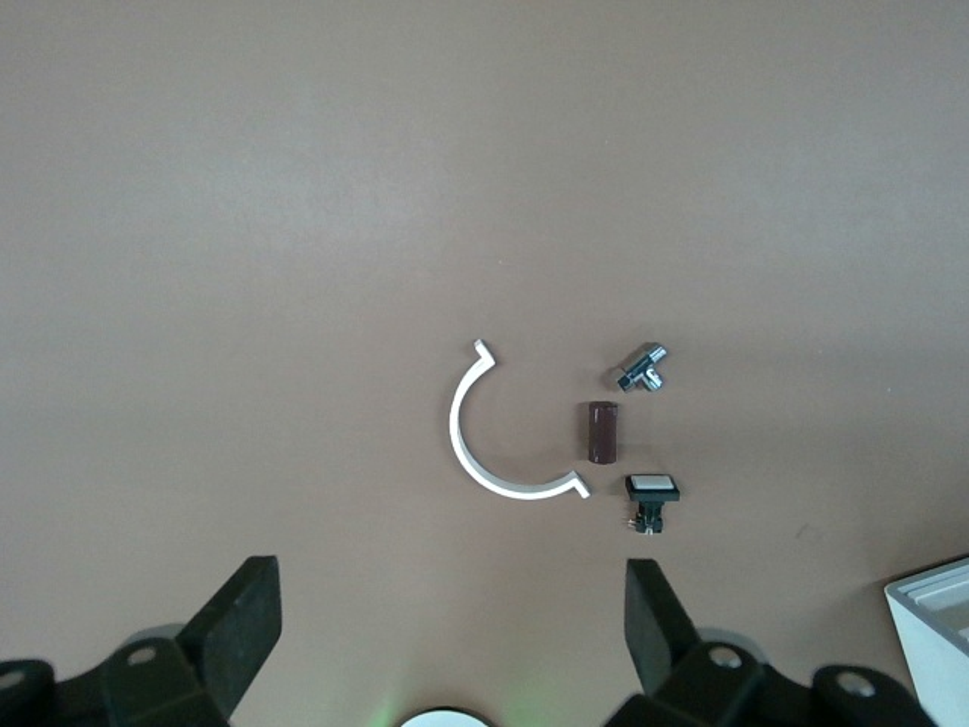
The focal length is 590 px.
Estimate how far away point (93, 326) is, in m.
0.62
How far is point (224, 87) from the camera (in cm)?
57.6
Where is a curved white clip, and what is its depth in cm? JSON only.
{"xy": [570, 480], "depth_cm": 61.8}
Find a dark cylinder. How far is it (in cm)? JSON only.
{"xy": [603, 412], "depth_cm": 59.8}
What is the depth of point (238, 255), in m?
0.61
